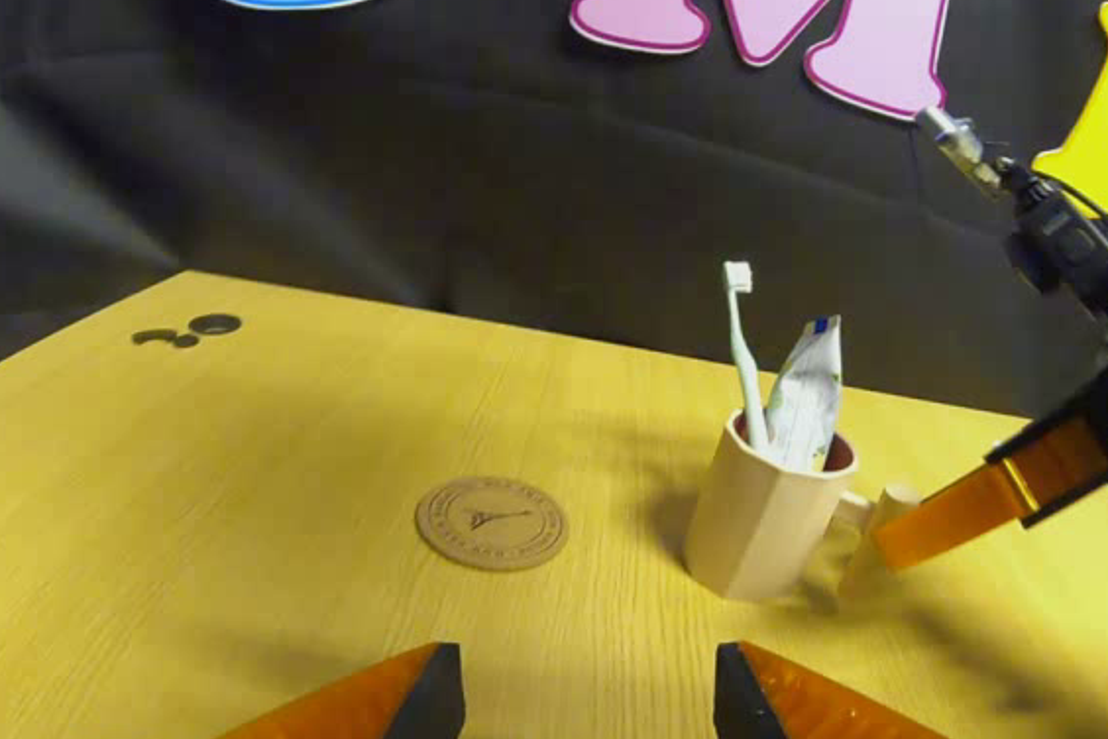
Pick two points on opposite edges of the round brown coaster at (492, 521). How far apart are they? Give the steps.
Real size: about 8.8 cm
Edges: (417, 524), (566, 524)
Apparent size = 566 - 417 = 149 px
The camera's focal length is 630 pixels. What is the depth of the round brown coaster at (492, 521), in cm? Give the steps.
Depth = focal length * real size / apparent size = 630 * 8.8 / 149 = 37.2 cm
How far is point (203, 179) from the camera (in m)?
0.541
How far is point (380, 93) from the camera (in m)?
0.502
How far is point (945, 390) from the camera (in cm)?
69.2
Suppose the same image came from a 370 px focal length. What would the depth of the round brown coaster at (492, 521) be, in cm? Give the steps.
Depth = focal length * real size / apparent size = 370 * 8.8 / 149 = 21.9 cm
